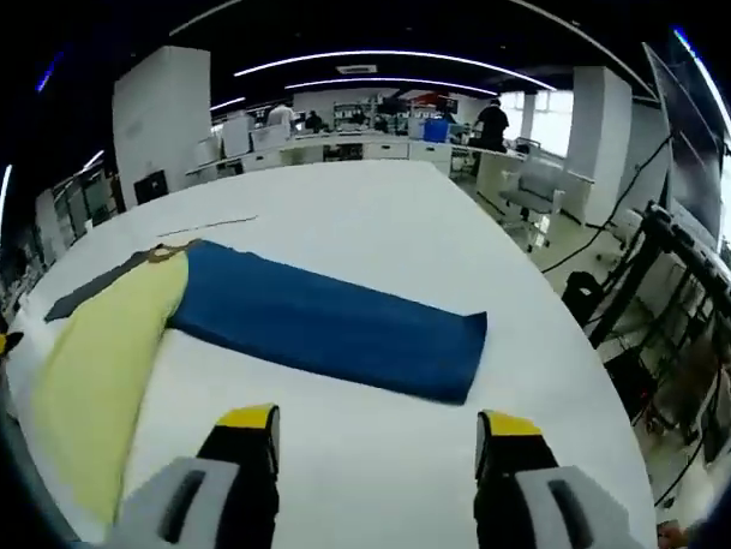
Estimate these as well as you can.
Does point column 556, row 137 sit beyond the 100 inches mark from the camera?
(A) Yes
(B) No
(A)

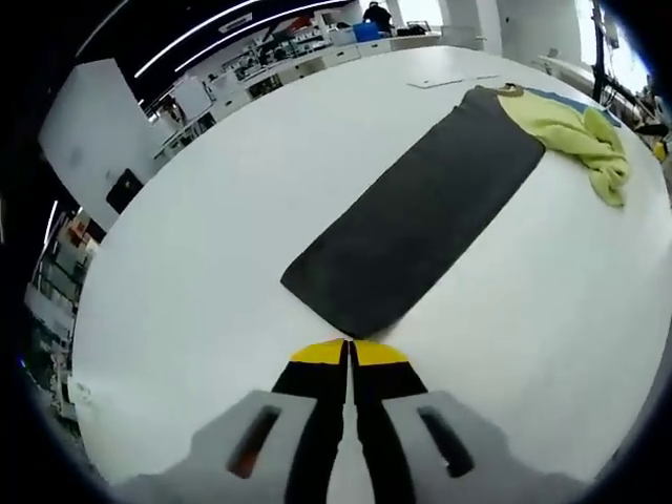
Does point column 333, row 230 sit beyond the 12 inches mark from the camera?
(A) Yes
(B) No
(B)

